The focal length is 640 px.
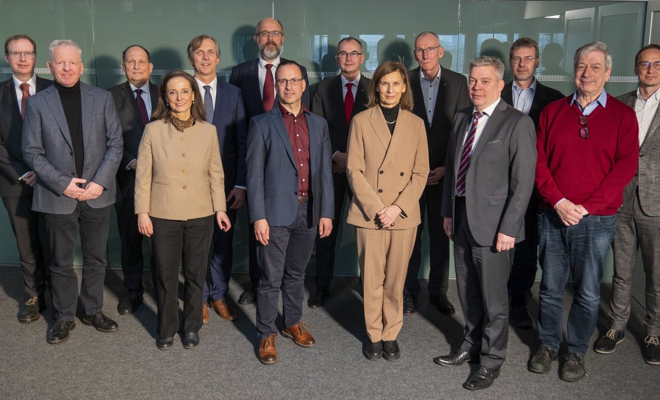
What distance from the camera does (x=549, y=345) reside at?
3881mm

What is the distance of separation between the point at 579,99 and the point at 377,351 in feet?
6.25

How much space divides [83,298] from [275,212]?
63.0 inches

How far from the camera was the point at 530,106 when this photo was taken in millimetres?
4371

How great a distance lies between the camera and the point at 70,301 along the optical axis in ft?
14.2

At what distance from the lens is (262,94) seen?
4.76 m

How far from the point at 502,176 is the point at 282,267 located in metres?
1.45

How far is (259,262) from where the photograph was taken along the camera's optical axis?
396 centimetres

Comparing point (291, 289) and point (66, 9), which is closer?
point (291, 289)

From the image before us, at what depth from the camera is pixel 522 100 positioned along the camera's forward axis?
4.40 m

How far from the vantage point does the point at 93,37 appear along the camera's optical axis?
216 inches

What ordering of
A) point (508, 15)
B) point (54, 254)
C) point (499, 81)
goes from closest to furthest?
point (499, 81)
point (54, 254)
point (508, 15)

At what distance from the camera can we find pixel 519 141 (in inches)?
134

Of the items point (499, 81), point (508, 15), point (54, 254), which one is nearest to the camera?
point (499, 81)

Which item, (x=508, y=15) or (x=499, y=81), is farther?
(x=508, y=15)

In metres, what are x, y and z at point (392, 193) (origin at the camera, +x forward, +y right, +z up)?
(3.74, 0.37, 0.04)

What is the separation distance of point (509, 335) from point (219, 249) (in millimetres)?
2122

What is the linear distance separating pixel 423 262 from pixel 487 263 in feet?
6.73

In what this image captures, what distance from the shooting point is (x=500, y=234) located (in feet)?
11.5

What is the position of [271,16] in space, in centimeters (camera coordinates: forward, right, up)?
(536, -48, 152)

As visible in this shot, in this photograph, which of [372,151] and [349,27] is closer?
[372,151]

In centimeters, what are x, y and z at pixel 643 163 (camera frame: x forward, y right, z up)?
(387, 191, 22)

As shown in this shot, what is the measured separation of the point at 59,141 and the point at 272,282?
1604mm
